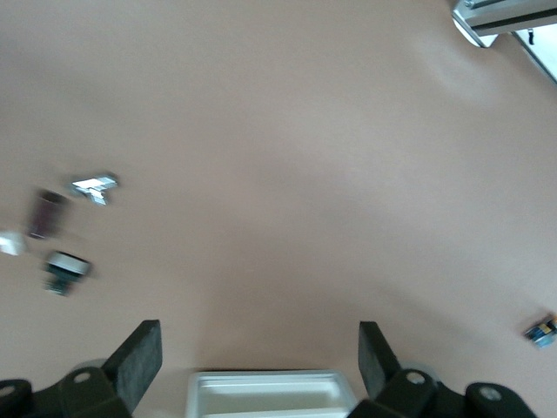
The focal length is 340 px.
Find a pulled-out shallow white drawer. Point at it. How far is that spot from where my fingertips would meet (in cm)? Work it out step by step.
Where the fingertips would meet: at (260, 340), depth ≈ 16.4 cm
Pulled-out shallow white drawer: at (289, 394), depth ≈ 64.5 cm
Forward = object depth - fingertip depth = 64.5 - 16.4 = 48.1 cm
Right of the fingertips ≈ 2.6 cm
Down from the fingertips ≈ 28.7 cm
Distance = sqrt(forward^2 + right^2 + down^2) = sqrt(48.1^2 + 2.6^2 + 28.7^2) = 56.1 cm
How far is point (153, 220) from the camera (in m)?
0.50
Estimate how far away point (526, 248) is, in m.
0.65
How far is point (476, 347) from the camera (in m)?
0.73
